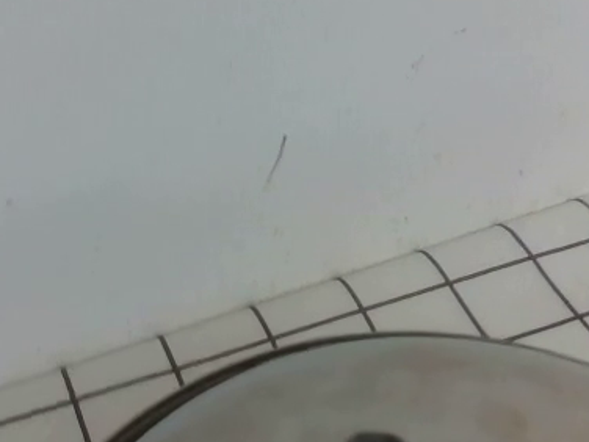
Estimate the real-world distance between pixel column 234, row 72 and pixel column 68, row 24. Roughly 7.2 cm
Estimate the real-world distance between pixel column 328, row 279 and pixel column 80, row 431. Roughly 14.5 cm
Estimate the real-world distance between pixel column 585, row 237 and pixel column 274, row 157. Roughly 20.6 cm
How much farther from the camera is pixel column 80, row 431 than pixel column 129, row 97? Roughly 8.6 cm
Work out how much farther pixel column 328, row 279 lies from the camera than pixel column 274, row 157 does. Roughly 8.0 cm
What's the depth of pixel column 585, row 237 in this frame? Roughly 52.4 cm
